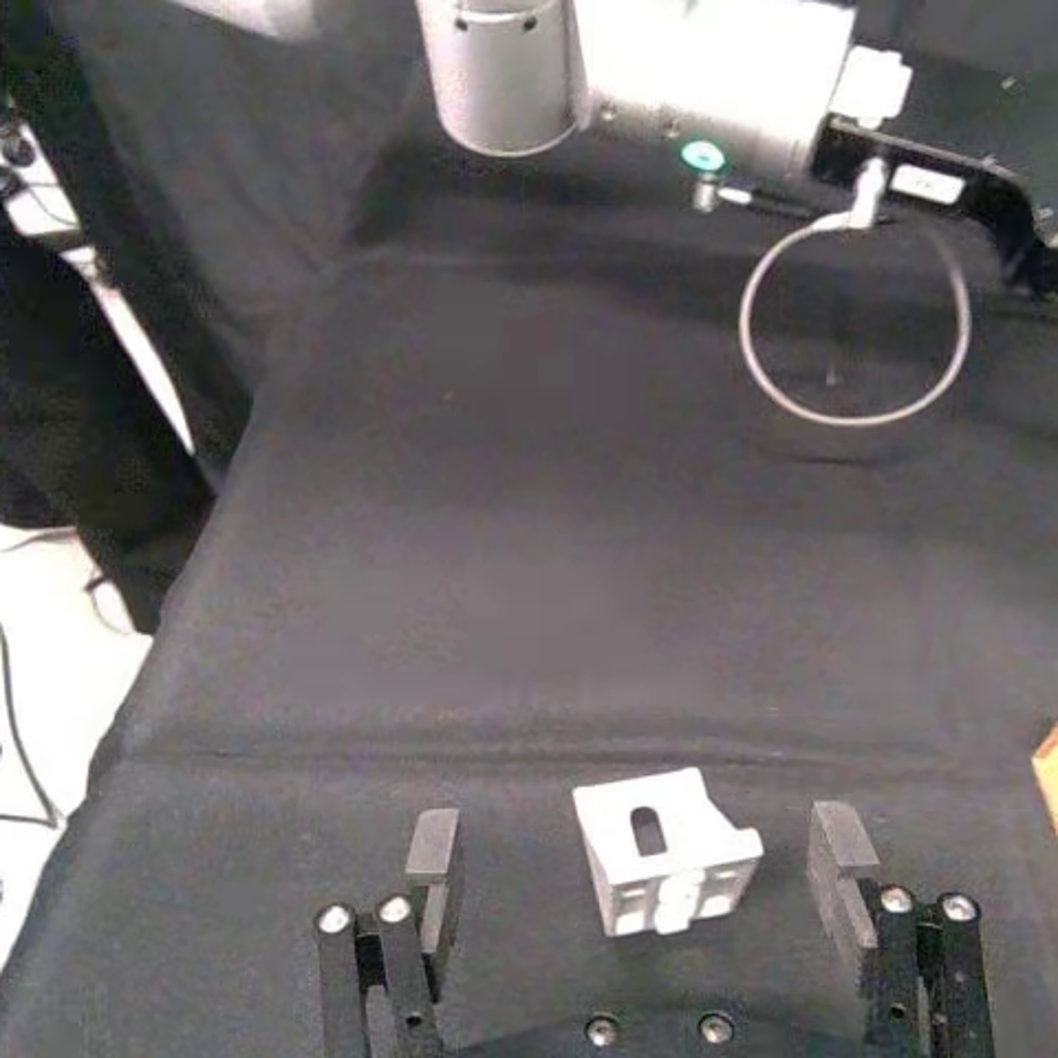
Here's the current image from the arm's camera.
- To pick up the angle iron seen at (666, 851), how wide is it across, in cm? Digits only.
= 3.9
